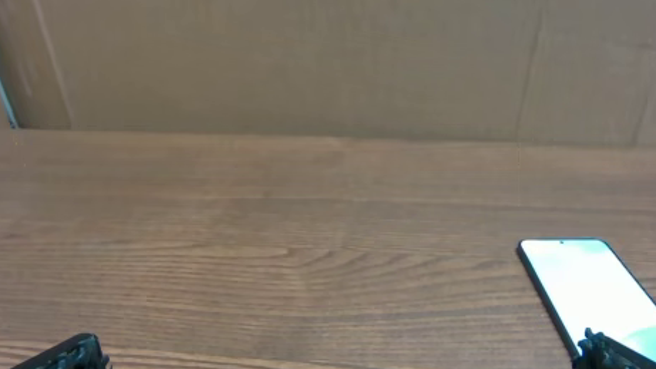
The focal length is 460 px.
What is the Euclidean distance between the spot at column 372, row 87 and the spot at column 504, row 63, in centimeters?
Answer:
Around 16.4 centimeters.
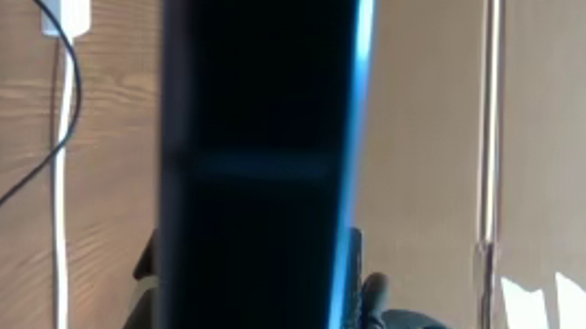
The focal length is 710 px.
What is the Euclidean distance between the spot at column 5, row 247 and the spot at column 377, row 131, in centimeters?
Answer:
Around 60.0 centimeters.
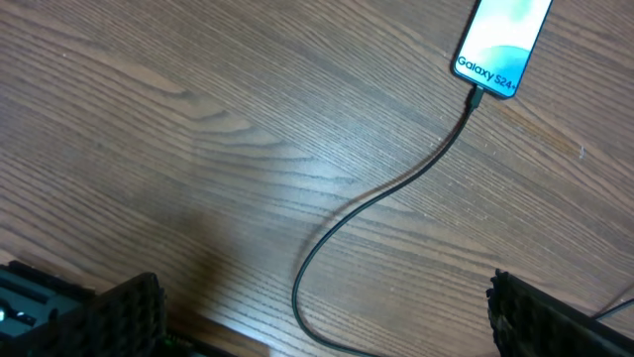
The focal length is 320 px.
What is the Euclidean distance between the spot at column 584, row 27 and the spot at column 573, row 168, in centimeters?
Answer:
Around 15.8 centimeters.
